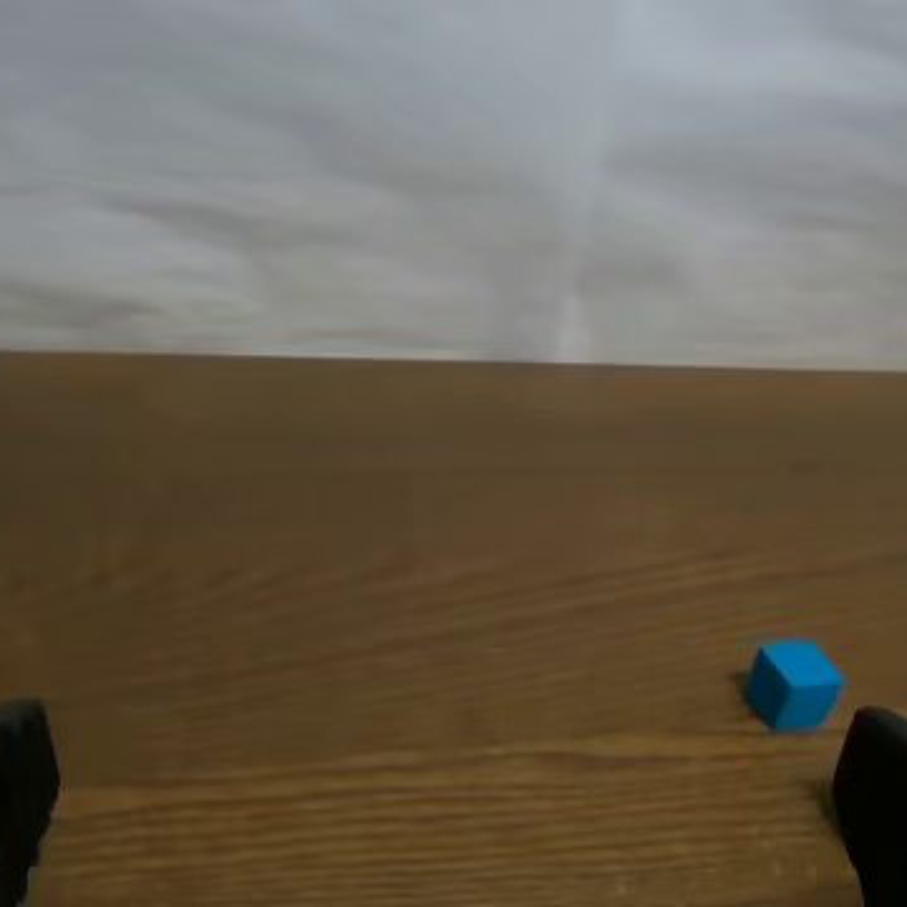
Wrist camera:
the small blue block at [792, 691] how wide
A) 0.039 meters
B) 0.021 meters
A
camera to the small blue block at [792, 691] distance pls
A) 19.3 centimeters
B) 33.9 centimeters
B
